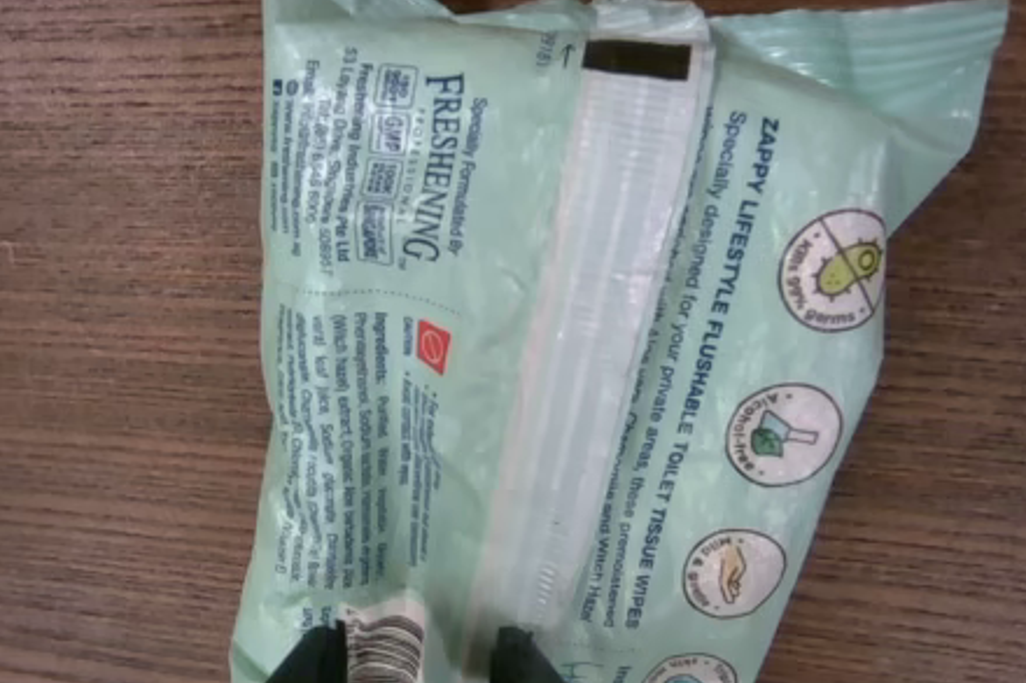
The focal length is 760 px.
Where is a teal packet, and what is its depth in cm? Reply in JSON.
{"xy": [593, 189], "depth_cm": 8.1}
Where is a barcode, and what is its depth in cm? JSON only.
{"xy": [385, 642], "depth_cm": 10.5}
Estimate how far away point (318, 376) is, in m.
0.095
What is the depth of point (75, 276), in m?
0.127
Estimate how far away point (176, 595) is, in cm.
13.9
